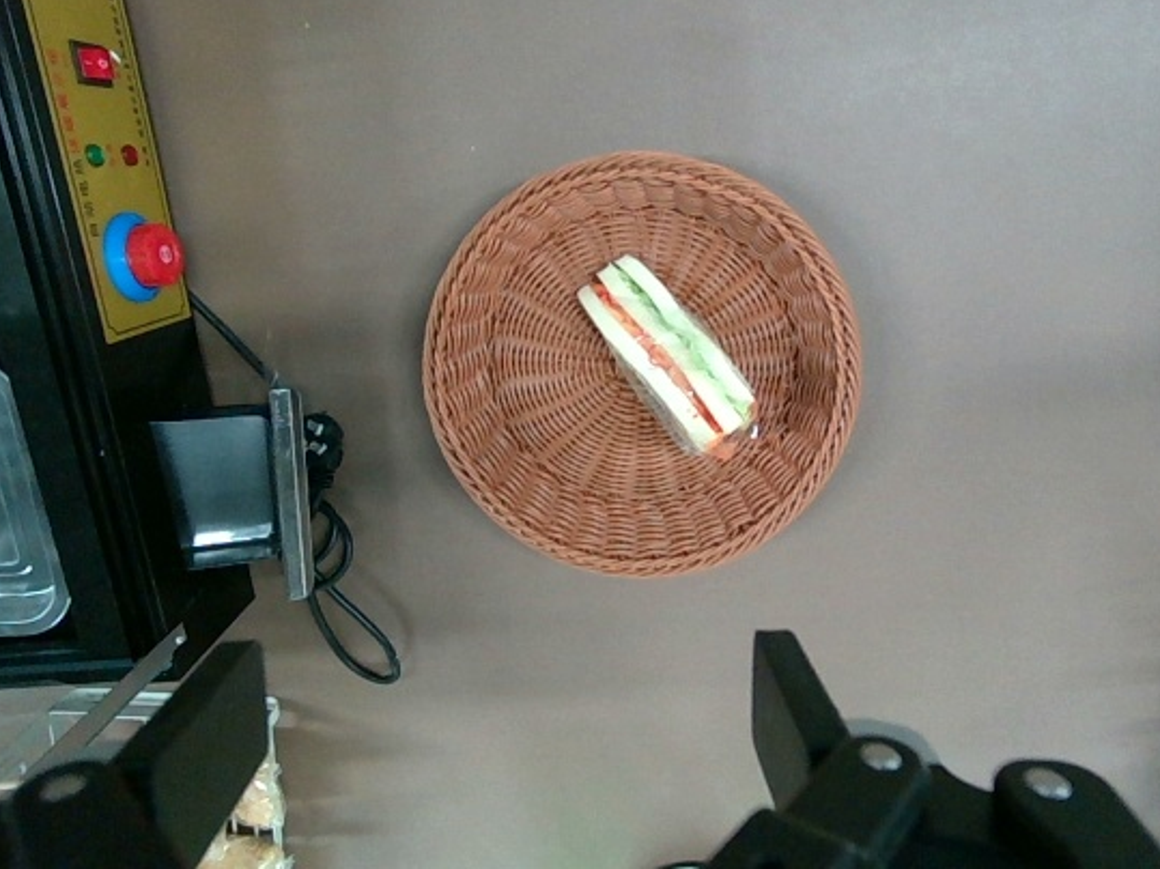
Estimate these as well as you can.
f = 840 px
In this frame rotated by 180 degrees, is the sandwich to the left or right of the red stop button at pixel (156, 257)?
left
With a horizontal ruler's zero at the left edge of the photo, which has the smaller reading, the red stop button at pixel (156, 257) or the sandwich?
the red stop button
